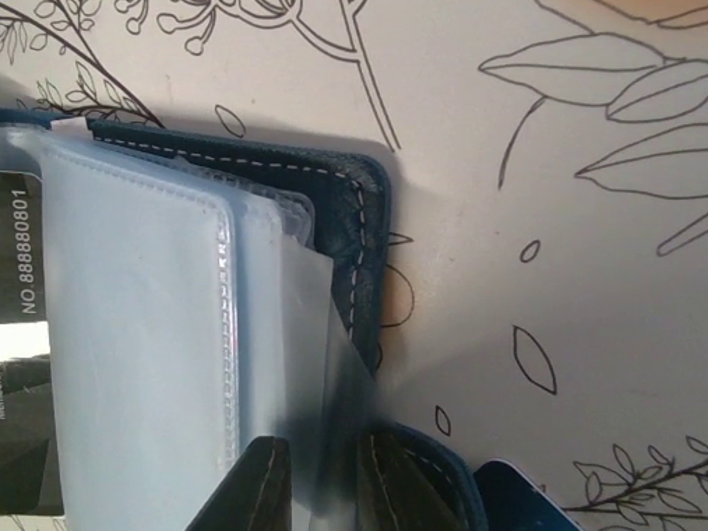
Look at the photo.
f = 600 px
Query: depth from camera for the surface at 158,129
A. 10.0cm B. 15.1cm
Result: A
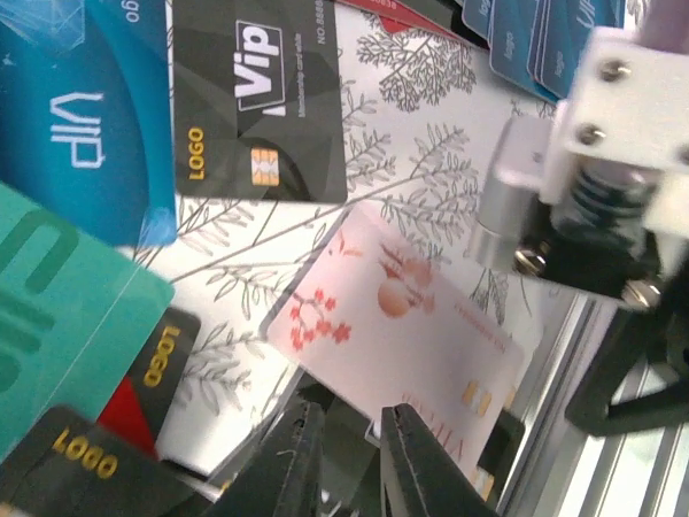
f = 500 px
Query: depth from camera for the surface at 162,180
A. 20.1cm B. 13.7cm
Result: B
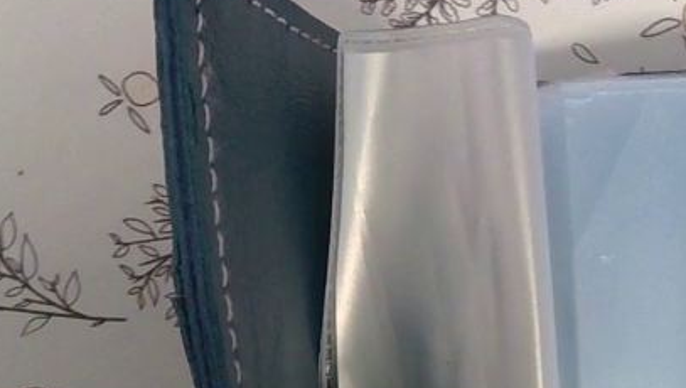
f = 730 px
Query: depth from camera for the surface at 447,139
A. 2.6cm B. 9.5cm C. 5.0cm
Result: B
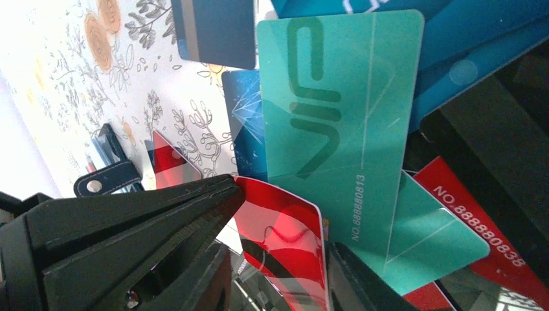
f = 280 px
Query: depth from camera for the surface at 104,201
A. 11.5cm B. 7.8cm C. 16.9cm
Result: A
